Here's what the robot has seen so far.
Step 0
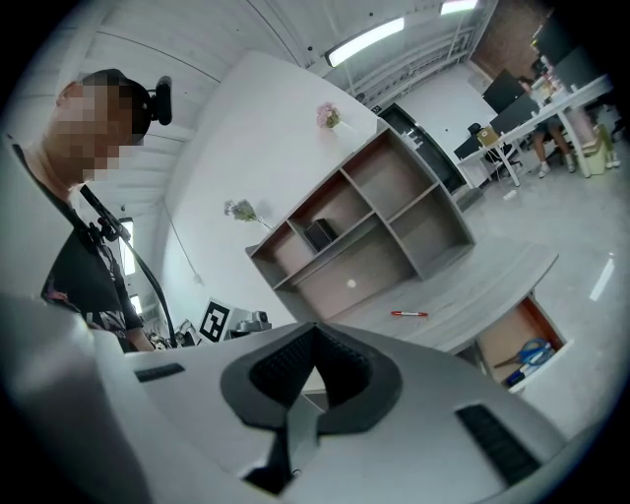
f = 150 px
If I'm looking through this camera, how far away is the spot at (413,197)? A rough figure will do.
545 mm.
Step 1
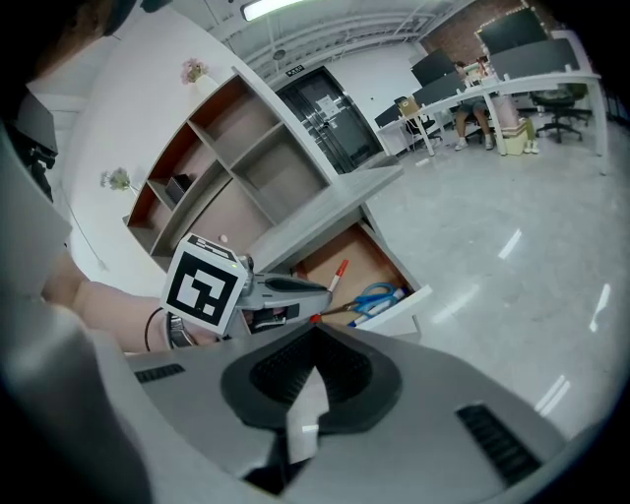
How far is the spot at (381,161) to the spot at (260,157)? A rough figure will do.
3384 mm.
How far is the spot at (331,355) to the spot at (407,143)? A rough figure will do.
4249 mm.
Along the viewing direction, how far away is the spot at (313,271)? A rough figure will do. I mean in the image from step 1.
358 mm.
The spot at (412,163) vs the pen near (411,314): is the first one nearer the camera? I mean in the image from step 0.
No.
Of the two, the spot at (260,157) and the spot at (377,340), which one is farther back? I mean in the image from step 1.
The spot at (260,157).
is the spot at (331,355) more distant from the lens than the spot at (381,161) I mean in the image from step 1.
No.
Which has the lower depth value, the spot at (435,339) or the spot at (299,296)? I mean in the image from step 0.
The spot at (435,339).
